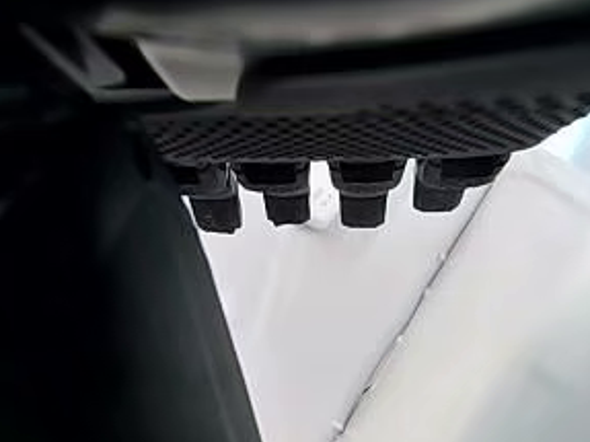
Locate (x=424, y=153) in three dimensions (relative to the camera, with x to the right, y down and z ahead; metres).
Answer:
(0.018, -0.009, 0.090)

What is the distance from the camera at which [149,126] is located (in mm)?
66

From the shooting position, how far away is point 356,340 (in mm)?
667

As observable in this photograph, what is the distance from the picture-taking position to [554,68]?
0.186 ft

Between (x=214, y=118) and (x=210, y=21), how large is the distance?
0.016 m

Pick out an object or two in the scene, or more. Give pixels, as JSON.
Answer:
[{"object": "white counter", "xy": [556, 399]}]

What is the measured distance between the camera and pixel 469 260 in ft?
2.053

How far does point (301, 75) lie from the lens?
5.7 centimetres

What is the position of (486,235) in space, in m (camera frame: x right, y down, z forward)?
(0.177, 0.014, 0.574)

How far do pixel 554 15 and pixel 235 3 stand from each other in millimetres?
25

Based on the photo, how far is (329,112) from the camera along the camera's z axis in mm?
65

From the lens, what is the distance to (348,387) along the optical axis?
0.639 metres

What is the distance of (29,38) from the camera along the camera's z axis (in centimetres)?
5.4
